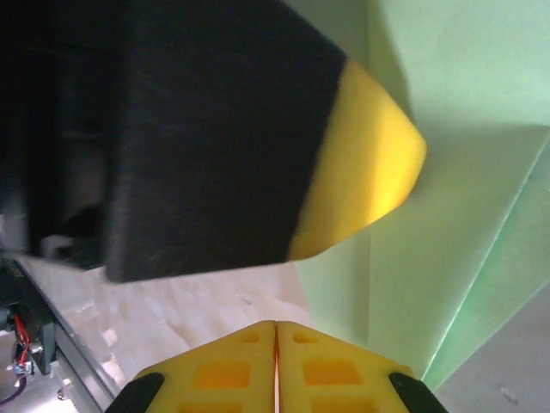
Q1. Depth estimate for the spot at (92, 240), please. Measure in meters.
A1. I'd say 0.064 m.

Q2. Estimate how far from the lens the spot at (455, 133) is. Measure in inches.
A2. Looks like 3.0 in.

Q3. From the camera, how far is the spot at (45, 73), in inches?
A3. The depth is 2.0 in.

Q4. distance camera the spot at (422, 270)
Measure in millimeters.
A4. 87 mm.

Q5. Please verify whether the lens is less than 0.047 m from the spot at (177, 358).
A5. no

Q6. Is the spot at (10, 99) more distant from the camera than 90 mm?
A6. no

